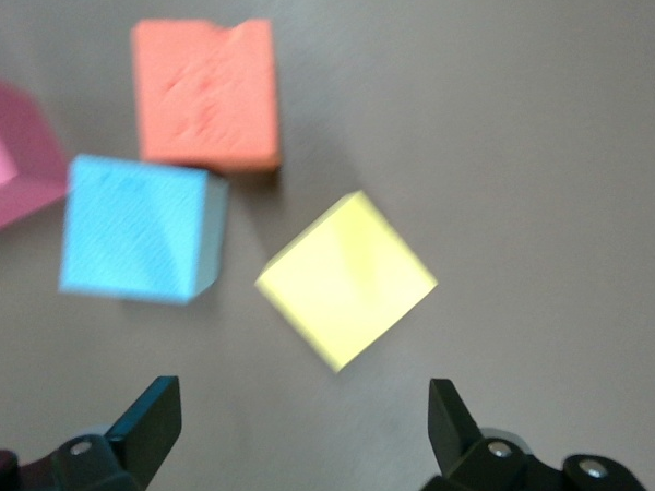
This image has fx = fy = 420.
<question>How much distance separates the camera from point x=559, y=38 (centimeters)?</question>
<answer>26.4 centimeters</answer>
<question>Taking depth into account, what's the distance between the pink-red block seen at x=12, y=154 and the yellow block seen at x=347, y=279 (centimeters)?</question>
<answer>16.6 centimeters</answer>
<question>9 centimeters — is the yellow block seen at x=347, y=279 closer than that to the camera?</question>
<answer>No</answer>
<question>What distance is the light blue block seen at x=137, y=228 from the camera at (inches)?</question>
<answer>7.7 inches</answer>
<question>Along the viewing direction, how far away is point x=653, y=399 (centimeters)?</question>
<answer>28.9 centimeters</answer>
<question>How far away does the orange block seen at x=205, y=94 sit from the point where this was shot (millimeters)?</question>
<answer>195 millimeters</answer>
